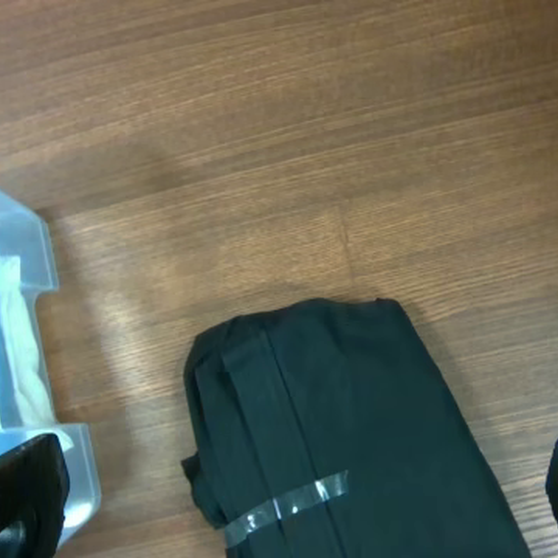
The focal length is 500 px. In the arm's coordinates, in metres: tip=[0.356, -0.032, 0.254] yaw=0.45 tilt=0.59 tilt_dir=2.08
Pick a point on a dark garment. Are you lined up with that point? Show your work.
Dark garment: at (318, 394)
Where the gripper would land: (333, 389)
Offset right in the picture: about -0.009 m
Offset up in the picture: about -0.003 m
Picture right, in the arm's axes = (cos(yaw), sin(yaw)) = (cos(0.45), sin(0.45)) = (0.900, 0.435)
Picture up, in the arm's axes = (-sin(yaw), cos(yaw)) = (-0.435, 0.900)
Move = offset right * picture right + offset up * picture up = -0.009 * (0.900, 0.435) + (-0.003) * (-0.435, 0.900) = (-0.007, -0.007) m
Goal = tip + move = (0.356, -0.032) + (-0.007, -0.007) = (0.349, -0.039) m
Length of the move = sqrt((-0.007)^2 + (-0.007)^2) = 0.010 m
Lined up (within 0.02 m)? 0.010 < 0.02, so yes
